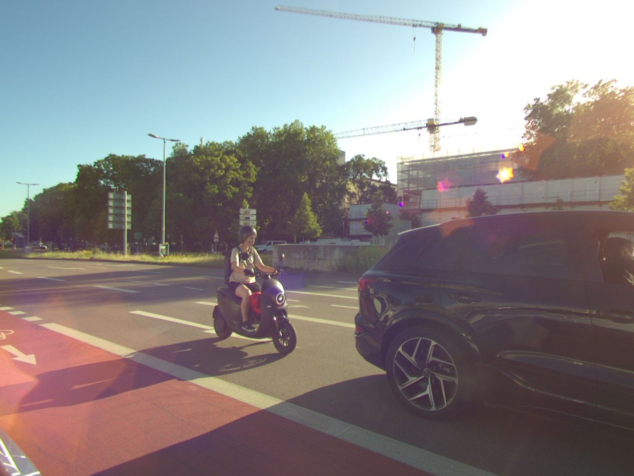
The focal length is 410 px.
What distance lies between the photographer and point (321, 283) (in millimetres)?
13854

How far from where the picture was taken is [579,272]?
8.64ft

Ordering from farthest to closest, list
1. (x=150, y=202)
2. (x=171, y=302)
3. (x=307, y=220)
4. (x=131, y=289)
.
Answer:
1. (x=150, y=202)
2. (x=307, y=220)
3. (x=131, y=289)
4. (x=171, y=302)

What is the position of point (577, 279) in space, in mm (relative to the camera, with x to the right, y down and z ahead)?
(1784, 275, 2785)

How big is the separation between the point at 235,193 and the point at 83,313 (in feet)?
181

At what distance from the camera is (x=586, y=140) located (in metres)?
47.8

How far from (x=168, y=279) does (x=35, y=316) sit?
7.85 metres

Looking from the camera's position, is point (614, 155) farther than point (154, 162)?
No

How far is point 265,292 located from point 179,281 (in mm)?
10669

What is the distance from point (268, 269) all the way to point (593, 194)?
46525mm

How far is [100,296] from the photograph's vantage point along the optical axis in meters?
11.5

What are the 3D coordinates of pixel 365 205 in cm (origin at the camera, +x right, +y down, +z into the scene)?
(849, -562, 7214)

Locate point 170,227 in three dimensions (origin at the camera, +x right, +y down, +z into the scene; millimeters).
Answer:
(-21118, -1541, 59480)

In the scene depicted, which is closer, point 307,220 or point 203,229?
point 307,220

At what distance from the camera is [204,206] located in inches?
2703

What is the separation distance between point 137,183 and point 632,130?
75769 millimetres

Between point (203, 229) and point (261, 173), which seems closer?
point (203, 229)

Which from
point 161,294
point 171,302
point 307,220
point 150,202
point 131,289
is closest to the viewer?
point 171,302

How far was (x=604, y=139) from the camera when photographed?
46.6 meters

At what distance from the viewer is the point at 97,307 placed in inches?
376

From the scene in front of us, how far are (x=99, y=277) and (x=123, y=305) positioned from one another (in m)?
9.31

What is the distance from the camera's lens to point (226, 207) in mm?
70325

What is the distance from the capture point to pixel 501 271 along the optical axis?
3.08 m
